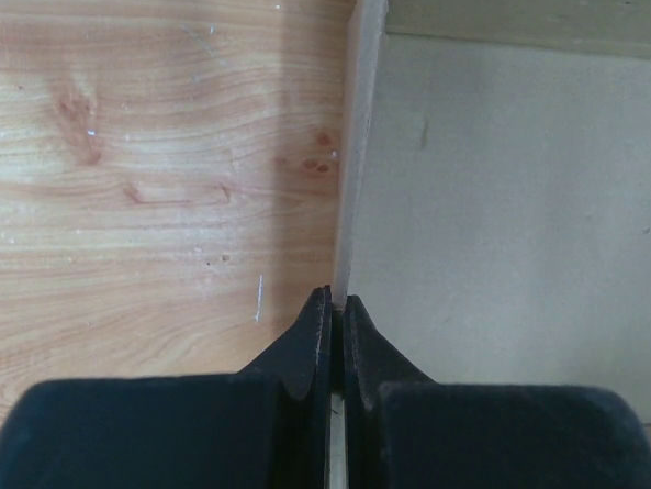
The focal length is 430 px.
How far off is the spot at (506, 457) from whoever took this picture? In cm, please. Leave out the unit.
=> 3.0
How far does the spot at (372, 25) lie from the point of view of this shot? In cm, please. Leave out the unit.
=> 11.2
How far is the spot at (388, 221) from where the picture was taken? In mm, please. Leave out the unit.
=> 180
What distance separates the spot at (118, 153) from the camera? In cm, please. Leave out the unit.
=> 16.6
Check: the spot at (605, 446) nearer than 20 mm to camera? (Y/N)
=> N
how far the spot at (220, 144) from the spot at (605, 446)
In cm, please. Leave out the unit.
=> 16.0
